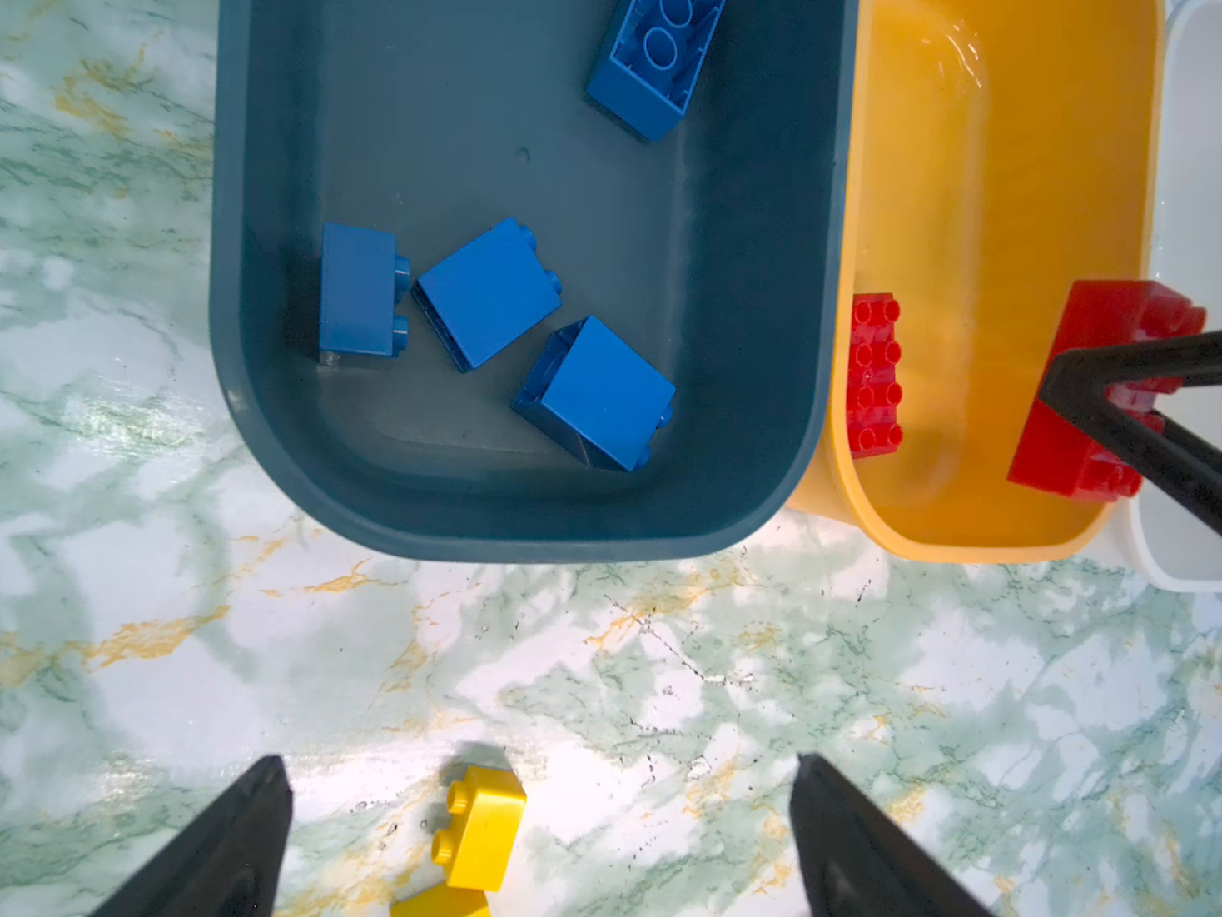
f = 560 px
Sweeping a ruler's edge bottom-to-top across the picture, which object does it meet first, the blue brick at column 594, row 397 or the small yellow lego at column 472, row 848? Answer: the small yellow lego
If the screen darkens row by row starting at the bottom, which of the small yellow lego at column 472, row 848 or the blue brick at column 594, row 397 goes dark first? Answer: the small yellow lego
